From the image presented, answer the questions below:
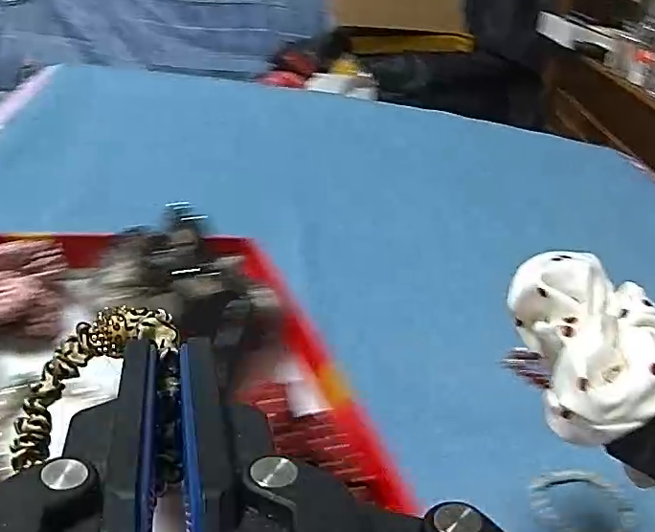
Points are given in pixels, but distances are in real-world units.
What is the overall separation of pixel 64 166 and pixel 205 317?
0.895ft

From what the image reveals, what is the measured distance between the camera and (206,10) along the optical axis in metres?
1.545

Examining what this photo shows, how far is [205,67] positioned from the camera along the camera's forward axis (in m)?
1.573

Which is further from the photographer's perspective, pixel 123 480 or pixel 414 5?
pixel 414 5

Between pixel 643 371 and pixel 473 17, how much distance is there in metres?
1.813

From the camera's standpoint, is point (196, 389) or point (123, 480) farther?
point (196, 389)

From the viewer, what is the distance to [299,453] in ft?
0.735

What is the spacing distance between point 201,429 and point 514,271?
42.4cm

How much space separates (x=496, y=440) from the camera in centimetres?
31.2

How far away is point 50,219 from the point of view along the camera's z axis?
38.0 centimetres

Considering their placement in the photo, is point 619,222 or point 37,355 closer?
point 37,355

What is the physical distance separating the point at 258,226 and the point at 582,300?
0.304m

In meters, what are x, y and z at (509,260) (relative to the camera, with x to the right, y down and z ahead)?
(0.158, -0.002, 0.489)

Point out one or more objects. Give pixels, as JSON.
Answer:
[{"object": "thin pale bracelet", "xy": [582, 506]}, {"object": "gold-and-black leopard-print hair tie", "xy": [71, 364]}]

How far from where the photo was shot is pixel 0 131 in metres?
0.471

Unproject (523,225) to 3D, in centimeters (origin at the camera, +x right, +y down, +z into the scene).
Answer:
(19.3, -3.5, 55.3)

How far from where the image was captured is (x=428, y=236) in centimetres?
49.3

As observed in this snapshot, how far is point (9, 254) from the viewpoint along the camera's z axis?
0.277 meters
